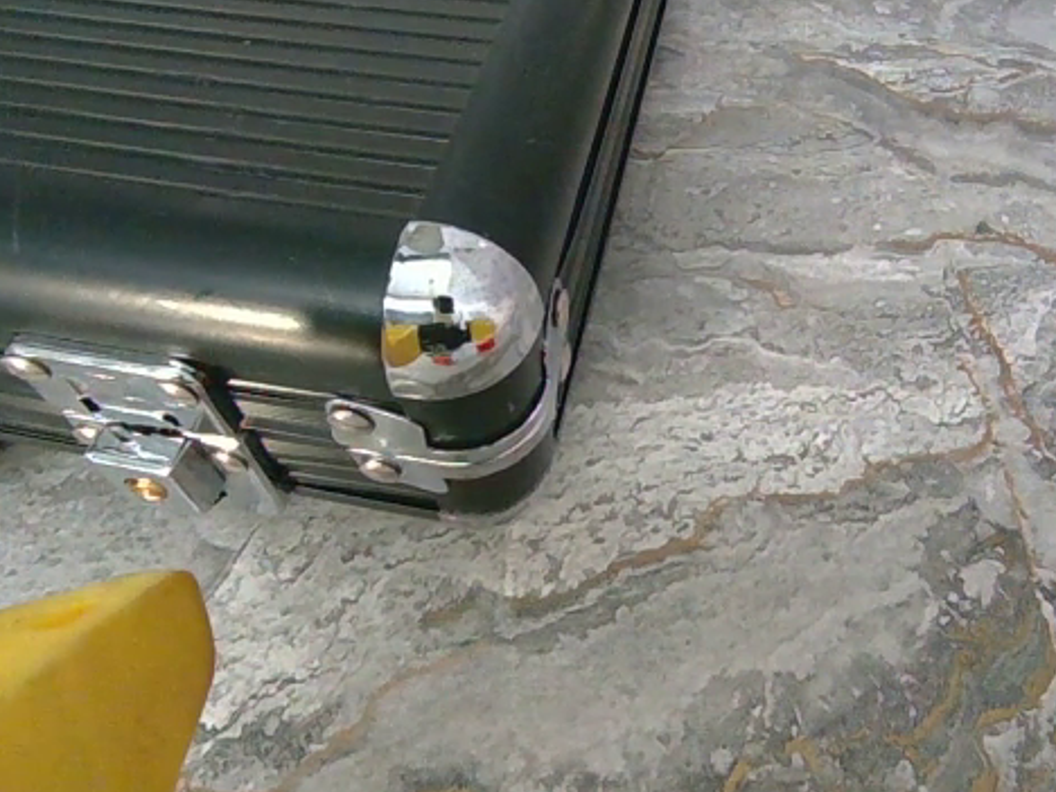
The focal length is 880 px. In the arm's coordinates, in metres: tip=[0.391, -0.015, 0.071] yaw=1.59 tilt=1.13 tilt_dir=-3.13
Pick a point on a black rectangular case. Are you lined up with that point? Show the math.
Black rectangular case: at (285, 16)
Going straight down, the gripper lands at: (638, 728)
Offset right in the image ≈ -0.052 m
Offset up in the image ≈ 0.082 m
Image right, in the arm's axes = (cos(yaw), sin(yaw)) = (cos(1.59), sin(1.59)) = (-0.019, 1.000)
Image up, in the arm's axes = (-sin(yaw), cos(yaw)) = (-1.000, -0.019)
Move = offset right × image right + offset up × image up = -0.052 × (-0.019, 1.000) + 0.082 × (-1.000, -0.019) = (-0.081, -0.054) m
Goal = tip + move = (0.391, -0.015) + (-0.081, -0.054) = (0.310, -0.069) m
Length of the move = √((-0.081)² + (-0.054)²) = 0.097 m
Lined up (within 0.02 m)? 0.097 ≥ 0.02, so no
